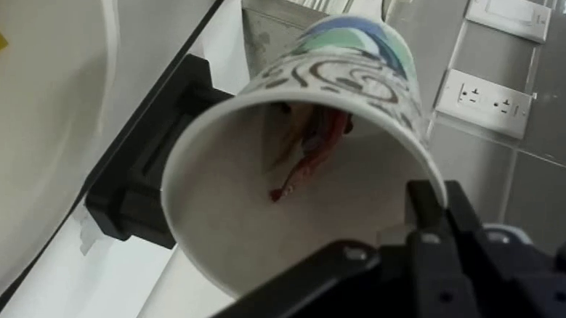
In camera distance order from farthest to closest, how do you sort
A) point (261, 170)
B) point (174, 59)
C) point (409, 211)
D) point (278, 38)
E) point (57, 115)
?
point (278, 38) > point (174, 59) > point (57, 115) > point (261, 170) > point (409, 211)

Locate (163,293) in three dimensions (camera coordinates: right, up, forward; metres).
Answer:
(-0.115, -0.131, 0.537)

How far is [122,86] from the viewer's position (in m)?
0.349

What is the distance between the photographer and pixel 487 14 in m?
0.716

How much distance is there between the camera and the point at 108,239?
0.400m

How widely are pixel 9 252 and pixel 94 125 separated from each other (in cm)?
5.9

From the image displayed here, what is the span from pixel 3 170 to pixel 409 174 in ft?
0.547

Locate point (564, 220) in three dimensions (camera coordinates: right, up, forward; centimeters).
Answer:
(31.7, -6.9, 57.1)

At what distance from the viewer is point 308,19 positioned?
473 millimetres

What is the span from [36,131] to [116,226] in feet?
0.479

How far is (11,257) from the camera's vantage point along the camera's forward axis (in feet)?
0.724

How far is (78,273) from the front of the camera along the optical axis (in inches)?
14.76

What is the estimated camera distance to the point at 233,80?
0.527 m

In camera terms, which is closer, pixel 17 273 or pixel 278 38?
pixel 17 273

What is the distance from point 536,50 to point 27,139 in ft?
2.135

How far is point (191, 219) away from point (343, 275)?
0.262ft

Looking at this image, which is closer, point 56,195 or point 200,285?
point 56,195

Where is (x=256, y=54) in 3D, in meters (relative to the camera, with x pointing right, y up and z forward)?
(-0.026, 0.104, 0.533)

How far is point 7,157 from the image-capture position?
235 mm

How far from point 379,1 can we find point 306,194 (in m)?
0.418

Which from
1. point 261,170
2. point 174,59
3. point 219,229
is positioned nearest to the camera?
point 219,229

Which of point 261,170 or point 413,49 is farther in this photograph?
point 413,49

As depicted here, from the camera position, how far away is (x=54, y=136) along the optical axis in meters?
0.236
